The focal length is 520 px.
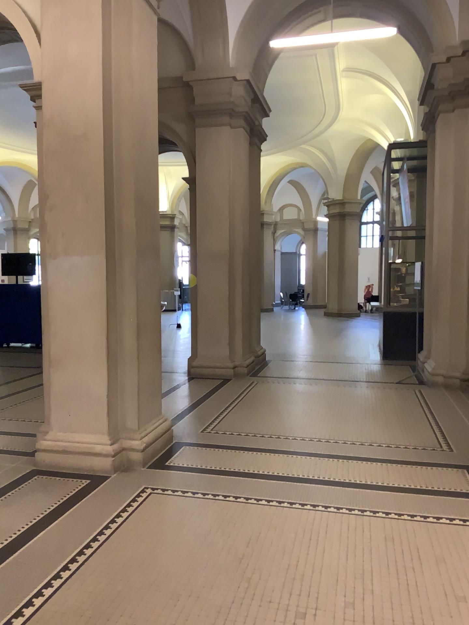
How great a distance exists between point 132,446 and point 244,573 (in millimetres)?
1820

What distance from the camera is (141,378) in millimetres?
4422

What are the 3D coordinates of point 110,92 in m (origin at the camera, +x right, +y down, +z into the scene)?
(-1.00, -1.73, 4.22)

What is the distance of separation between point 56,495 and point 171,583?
146 centimetres

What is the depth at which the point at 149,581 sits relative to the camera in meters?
2.67

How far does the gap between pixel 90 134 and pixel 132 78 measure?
0.59 meters

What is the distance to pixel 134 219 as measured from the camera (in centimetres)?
427

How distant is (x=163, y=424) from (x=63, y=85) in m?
2.97

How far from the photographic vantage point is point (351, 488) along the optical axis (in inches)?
152

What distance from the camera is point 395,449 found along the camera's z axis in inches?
183

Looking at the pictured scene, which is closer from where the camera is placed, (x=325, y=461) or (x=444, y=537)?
(x=444, y=537)

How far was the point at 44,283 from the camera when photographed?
4324mm

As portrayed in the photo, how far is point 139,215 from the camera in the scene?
14.0 feet

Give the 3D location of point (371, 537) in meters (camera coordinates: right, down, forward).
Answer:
(0.83, 1.40, 3.13)

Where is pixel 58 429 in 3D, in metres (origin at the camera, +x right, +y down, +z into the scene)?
(-1.46, 1.04, 4.34)

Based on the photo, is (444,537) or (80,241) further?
(80,241)

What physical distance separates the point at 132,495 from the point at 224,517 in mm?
749

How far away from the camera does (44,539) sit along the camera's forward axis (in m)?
3.09

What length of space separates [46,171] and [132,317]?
1.38 meters

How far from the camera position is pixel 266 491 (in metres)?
3.82
